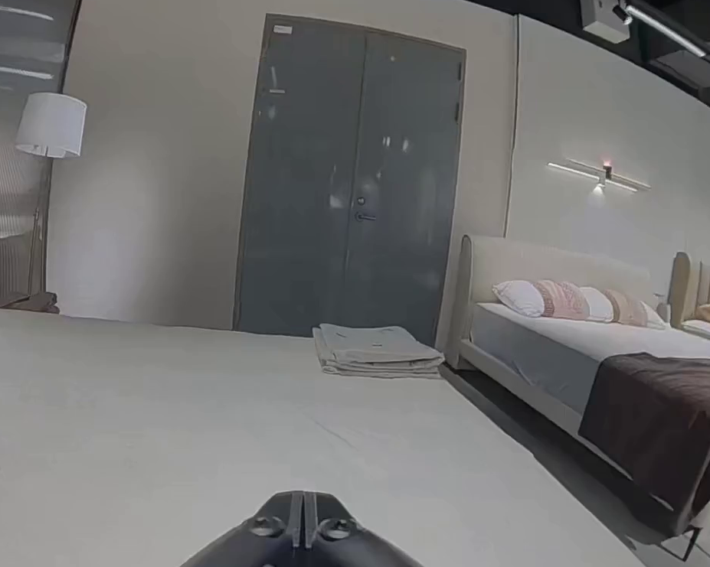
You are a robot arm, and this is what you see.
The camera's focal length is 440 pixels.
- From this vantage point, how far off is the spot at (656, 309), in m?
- Approx. 3.33 meters.
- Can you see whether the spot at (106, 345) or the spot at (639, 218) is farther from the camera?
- The spot at (639, 218).
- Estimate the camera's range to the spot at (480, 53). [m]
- Approx. 2.93 meters.
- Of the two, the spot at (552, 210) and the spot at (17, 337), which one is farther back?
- The spot at (552, 210).
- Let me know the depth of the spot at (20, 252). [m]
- Approx. 2.13 meters.
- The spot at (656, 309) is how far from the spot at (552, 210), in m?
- Approx. 1.40 meters.
